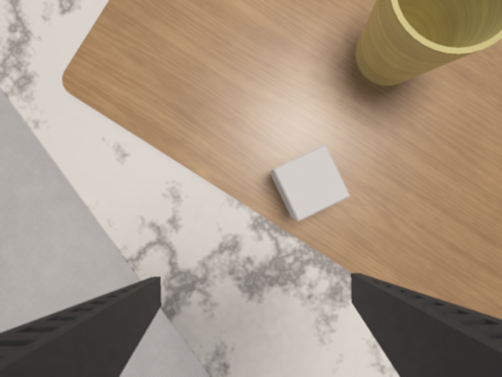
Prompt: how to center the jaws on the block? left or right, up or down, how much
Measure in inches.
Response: right by 1.4 inches and up by 2.0 inches

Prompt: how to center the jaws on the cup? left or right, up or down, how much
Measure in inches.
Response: right by 5.0 inches and up by 6.4 inches

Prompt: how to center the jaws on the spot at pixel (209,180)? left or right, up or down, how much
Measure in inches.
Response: left by 1.4 inches and up by 2.1 inches

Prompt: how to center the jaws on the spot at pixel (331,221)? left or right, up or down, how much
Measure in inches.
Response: right by 2.4 inches and up by 0.8 inches

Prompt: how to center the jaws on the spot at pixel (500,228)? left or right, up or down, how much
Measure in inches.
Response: right by 7.6 inches and up by 0.6 inches

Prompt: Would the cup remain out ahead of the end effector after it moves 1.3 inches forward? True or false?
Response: true

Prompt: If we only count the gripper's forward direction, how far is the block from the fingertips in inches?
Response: 2.4 inches

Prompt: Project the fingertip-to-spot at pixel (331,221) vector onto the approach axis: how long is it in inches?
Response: 3.9 inches

